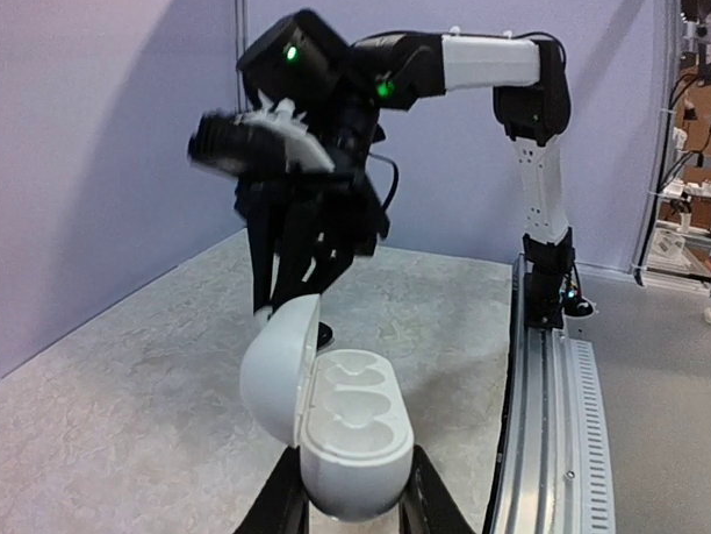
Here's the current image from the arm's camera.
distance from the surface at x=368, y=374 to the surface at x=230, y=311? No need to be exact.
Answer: Approximately 61 centimetres.
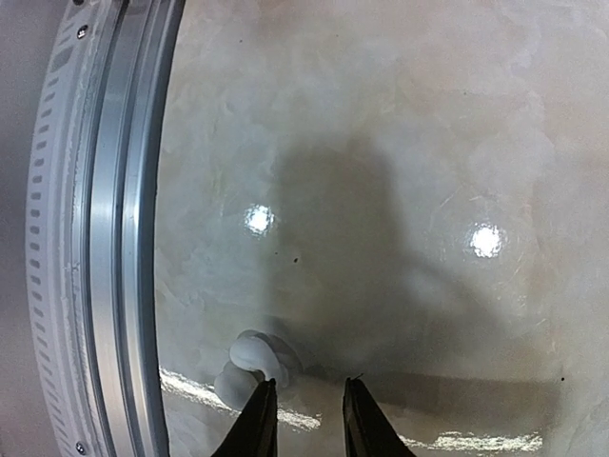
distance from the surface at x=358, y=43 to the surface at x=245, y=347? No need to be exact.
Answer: Approximately 11 centimetres.
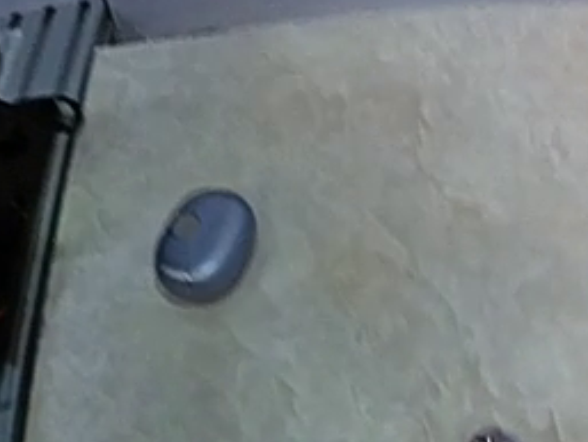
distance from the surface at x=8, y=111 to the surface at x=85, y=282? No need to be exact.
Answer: Approximately 17 centimetres.
